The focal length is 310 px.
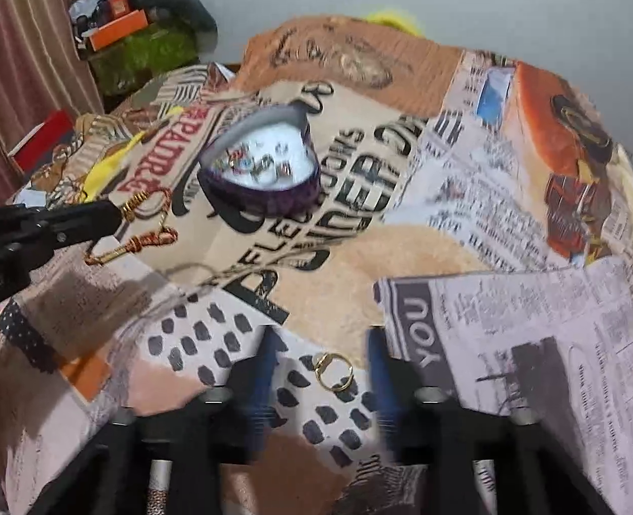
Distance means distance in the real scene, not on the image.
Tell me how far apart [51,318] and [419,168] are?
343mm

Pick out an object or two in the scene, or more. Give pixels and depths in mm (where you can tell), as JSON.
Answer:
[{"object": "gold ring", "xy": [335, 370]}, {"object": "held bracelet", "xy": [147, 238]}, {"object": "tin", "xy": [260, 191], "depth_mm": 229}]

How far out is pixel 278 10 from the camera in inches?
43.95

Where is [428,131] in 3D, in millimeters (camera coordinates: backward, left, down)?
(-301, -120, -134)

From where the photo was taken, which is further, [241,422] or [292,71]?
[292,71]

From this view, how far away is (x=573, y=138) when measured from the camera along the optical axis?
368 millimetres

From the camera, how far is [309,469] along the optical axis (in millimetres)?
111

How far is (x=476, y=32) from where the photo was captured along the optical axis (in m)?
0.88

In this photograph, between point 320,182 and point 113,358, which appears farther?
point 320,182

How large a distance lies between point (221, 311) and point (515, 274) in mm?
206

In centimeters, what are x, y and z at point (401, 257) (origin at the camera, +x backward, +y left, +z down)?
(-18.9, -5.2, 0.0)

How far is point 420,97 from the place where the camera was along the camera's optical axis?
0.42 m

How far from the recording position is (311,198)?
244 millimetres

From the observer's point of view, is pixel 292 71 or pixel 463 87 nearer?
pixel 292 71

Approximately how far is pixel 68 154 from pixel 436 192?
95.9cm

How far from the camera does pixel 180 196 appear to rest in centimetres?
25.9

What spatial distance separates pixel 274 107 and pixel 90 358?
9.77 inches

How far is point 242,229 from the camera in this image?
0.793 feet
